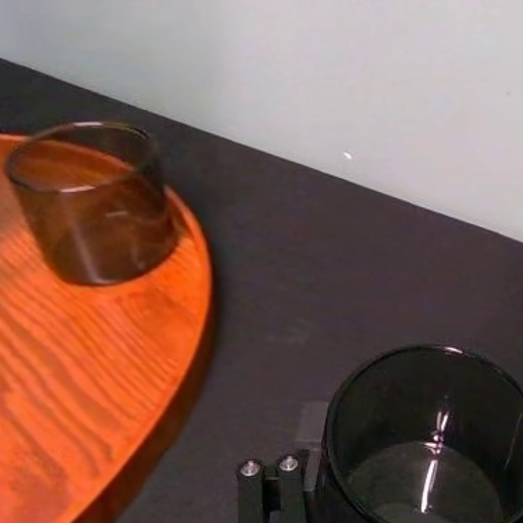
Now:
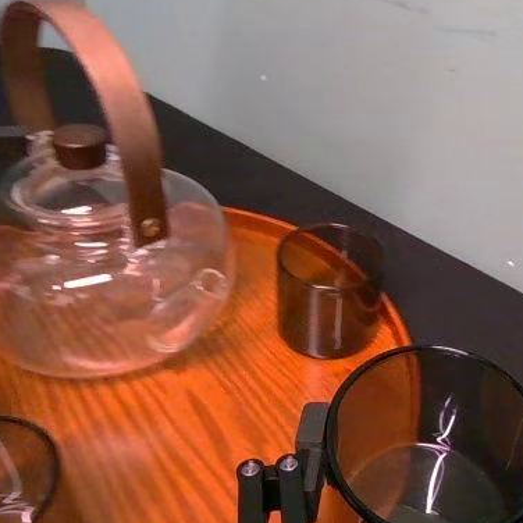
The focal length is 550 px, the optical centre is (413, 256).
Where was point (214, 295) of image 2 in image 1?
out of view
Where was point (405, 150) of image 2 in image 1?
[207, 42]
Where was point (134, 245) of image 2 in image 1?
out of view
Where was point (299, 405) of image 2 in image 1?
[63, 341]
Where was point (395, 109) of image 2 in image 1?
out of view
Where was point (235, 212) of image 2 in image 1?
[0, 137]
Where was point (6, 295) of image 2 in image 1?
out of view
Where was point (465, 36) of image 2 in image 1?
out of view
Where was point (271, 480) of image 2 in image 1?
on the gripper
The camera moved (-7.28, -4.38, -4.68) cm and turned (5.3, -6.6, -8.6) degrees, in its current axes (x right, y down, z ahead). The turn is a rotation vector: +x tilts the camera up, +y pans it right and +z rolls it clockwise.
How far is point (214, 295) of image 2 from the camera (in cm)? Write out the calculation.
In image 1: out of view, so can't triangulate
Depth ≈ 25.9 cm
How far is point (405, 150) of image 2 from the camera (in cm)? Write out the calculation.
In image 1: (207, 42)
Lens distortion: small
With the camera's turn undone = (207, 42) rotated by (-5.3, 6.6, 8.6) degrees = (310, 83)
Disparity in x = 310 − 405 = -95 px
Pixels from centre = 310 − 413 = -103 px
Depth = (focal length × move right − pixels from centre × move ahead) / disparity = (550 × (-7.28) − (-103) × (-4.68)) / (-95) = (-4004 − 482.04) / (-95) = -4486.04 / (-95) = 47.2 cm
